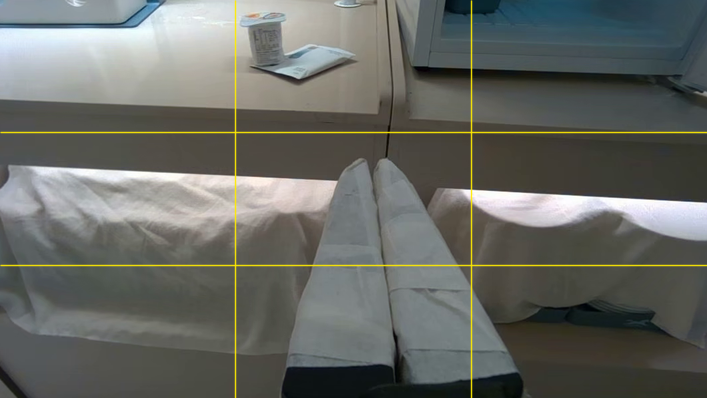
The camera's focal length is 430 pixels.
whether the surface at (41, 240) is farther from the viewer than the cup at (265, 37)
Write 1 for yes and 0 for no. 1
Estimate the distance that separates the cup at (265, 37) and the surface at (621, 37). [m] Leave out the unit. 0.471
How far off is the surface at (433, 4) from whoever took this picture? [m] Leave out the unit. 0.532
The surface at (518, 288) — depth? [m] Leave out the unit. 0.803
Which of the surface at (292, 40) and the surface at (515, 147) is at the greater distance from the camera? surface at (292, 40)
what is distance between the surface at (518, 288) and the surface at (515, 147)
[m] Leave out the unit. 0.377
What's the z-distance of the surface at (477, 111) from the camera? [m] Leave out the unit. 0.519
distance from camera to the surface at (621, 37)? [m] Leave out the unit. 0.584
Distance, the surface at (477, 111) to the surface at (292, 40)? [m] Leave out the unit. 0.336
